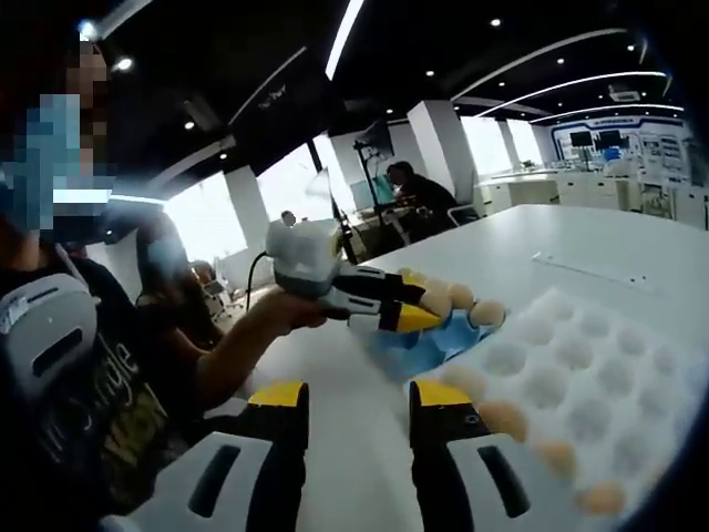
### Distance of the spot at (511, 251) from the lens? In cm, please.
47.2 cm.

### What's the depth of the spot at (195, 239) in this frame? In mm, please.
3966 mm.

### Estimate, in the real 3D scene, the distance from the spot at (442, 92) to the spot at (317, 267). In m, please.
4.994 m.

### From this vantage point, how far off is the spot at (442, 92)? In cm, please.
331.3 cm.

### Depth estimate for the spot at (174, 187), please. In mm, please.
3493 mm.

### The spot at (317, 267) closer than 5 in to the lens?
No.

